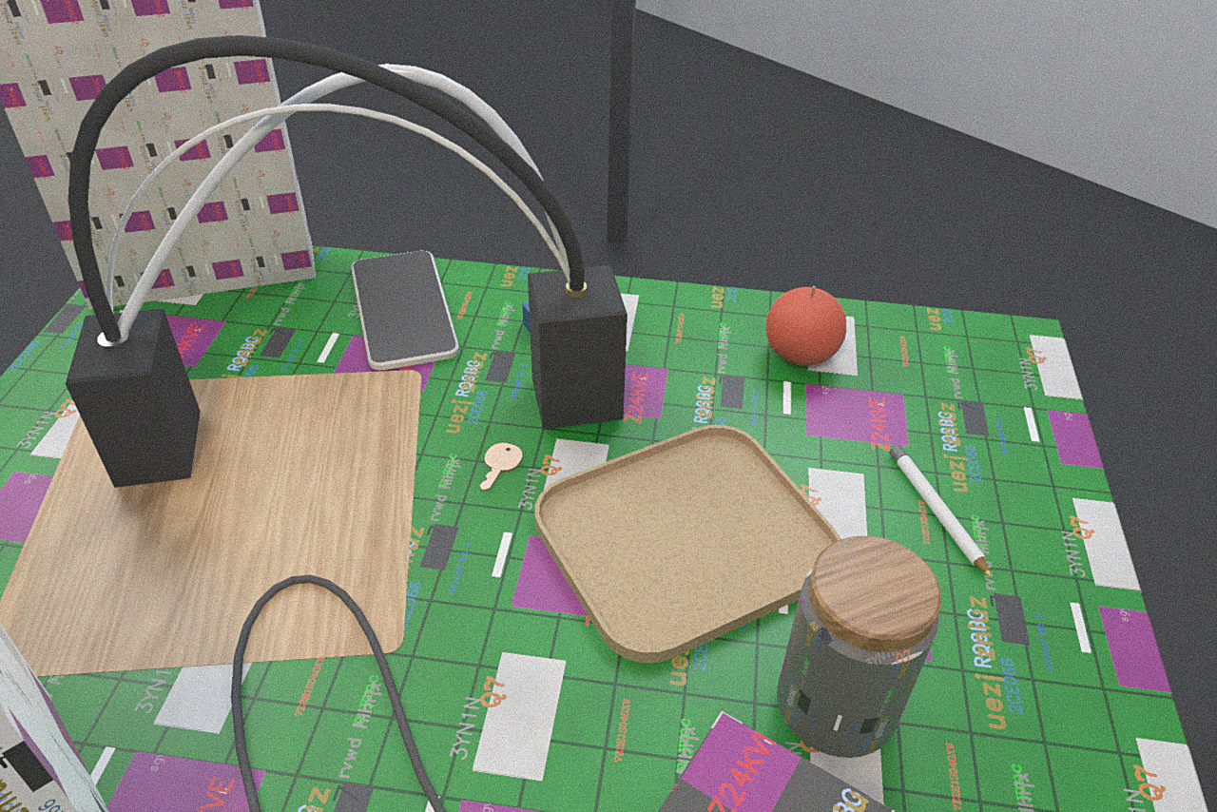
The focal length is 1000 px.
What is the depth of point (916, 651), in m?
0.525
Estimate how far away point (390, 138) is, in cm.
265.1
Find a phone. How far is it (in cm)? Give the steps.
Pixel: (403, 310)
Opposite edges: (360, 317), (445, 301)
Apparent span = sqrt((445 - 360)^2 + (317 - 301)^2) = 86 px
True span ≈ 7.6 cm
Depth = focal length * true span / apparent span = 1000 * 7.6 / 86 = 88.4 cm
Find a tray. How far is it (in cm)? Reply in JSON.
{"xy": [682, 540], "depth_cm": 71.0}
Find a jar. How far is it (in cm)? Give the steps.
Pixel: (858, 645)
Opposite edges: (793, 619), (919, 672)
Apparent span = sqrt((919 - 793)^2 + (672 - 619)^2) = 137 px
True span ≈ 7.1 cm
Depth = focal length * true span / apparent span = 1000 * 7.1 / 137 = 51.8 cm
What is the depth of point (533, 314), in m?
0.747
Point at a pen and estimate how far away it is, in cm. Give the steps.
Pixel: (939, 509)
Opposite edges: (893, 446), (989, 575)
Apparent span = sqrt((989 - 893)^2 + (575 - 446)^2) = 161 px
True span ≈ 12.4 cm
Depth = focal length * true span / apparent span = 1000 * 12.4 / 161 = 77.0 cm
